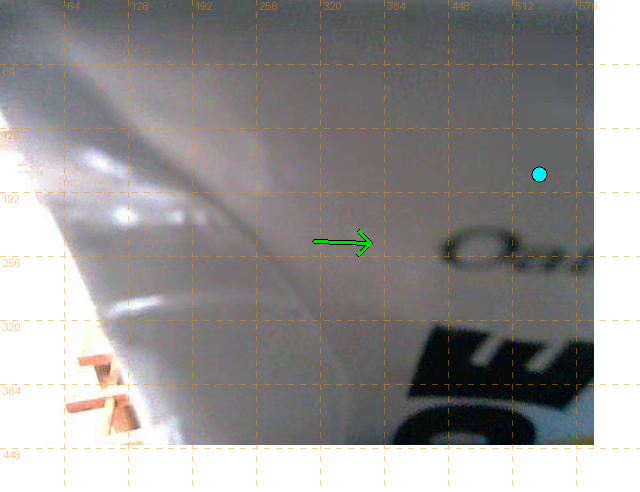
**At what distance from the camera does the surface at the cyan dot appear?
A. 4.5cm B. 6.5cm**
A

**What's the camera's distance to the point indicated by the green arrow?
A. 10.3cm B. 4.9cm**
B

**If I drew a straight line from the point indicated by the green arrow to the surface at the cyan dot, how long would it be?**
2.0cm.

